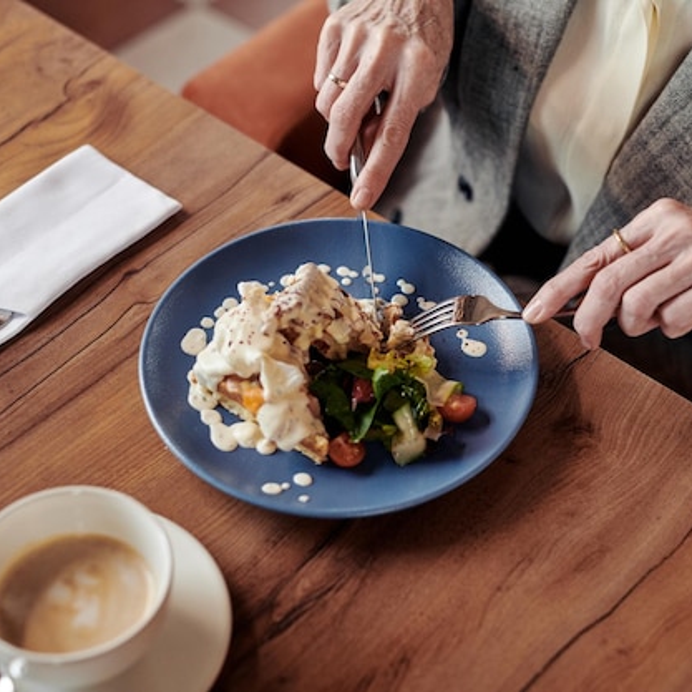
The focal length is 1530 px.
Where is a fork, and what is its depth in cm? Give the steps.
Position in the image: (470, 314)
Edges: (410, 321), (581, 301)
Apparent size = sqrt((581 - 410)^2 + (321 - 301)^2) = 172 px
Physical size: about 11.3 cm
Distance = focal length * physical size / apparent size = 1530 * 11.3 / 172 = 100.5 cm
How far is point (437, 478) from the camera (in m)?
0.93
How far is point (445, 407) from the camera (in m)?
0.96
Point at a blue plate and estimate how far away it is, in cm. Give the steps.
Position in the image: (379, 468)
Edges: (140, 362), (538, 375)
Apparent size = sqrt((538 - 140)^2 + (375 - 362)^2) = 398 px
Physical size: about 25.6 cm
Distance = focal length * physical size / apparent size = 1530 * 25.6 / 398 = 98.4 cm
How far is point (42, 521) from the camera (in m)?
0.83
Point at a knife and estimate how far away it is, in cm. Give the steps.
Position in the image: (365, 221)
Edges: (374, 100), (377, 324)
Apparent size = sqrt((377 - 374)^2 + (324 - 100)^2) = 224 px
Physical size: about 15.8 cm
Distance = focal length * physical size / apparent size = 1530 * 15.8 / 224 = 107.9 cm
